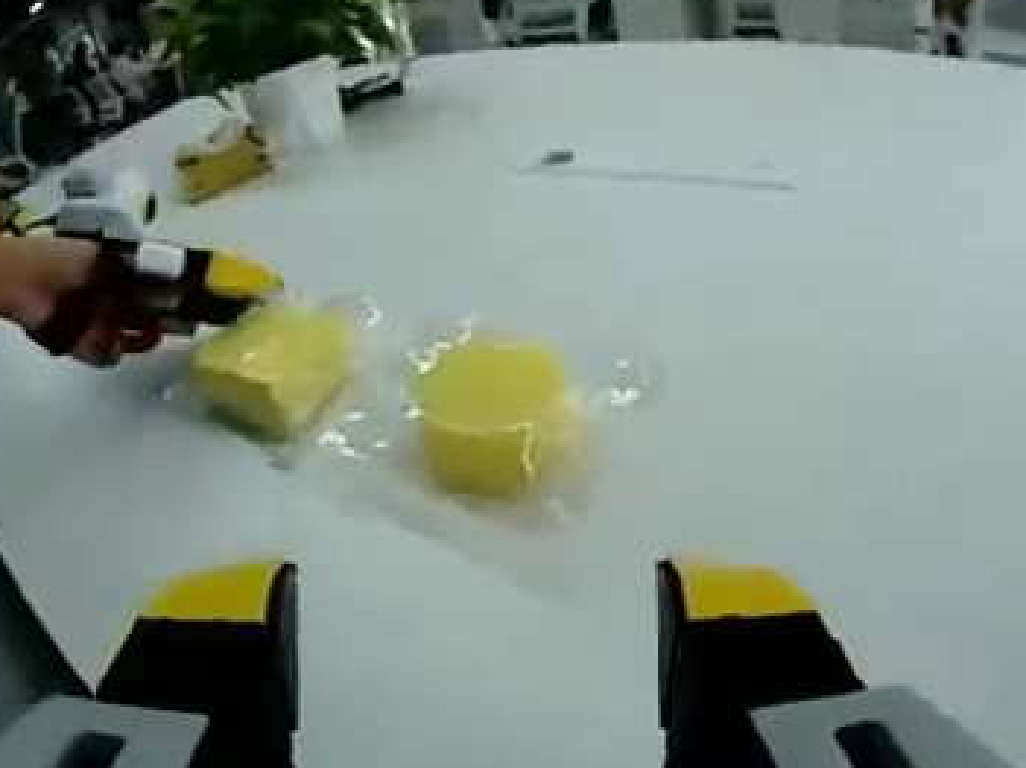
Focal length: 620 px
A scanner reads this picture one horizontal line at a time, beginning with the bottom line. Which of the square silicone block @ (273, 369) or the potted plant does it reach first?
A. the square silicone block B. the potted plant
A.
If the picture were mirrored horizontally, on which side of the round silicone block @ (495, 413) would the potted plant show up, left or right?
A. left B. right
B.
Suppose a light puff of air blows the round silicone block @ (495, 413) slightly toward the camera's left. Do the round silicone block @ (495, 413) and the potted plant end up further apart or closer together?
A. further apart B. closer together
B.
